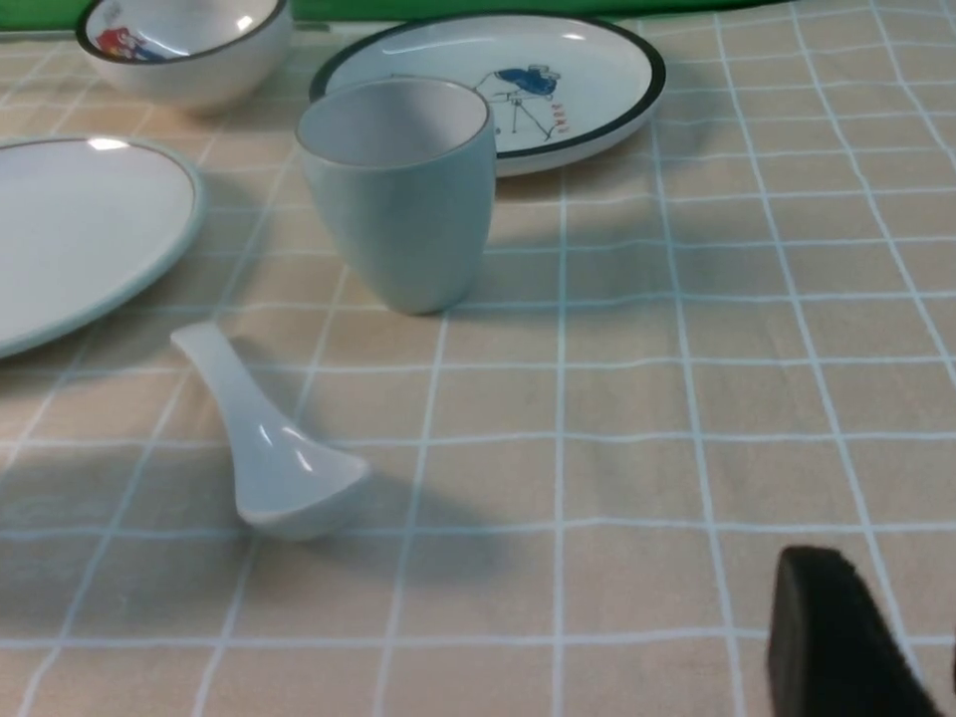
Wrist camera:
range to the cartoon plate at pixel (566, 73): 52.6 centimetres.
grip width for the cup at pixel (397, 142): 6.7 centimetres.
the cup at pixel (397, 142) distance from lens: 37.3 centimetres.
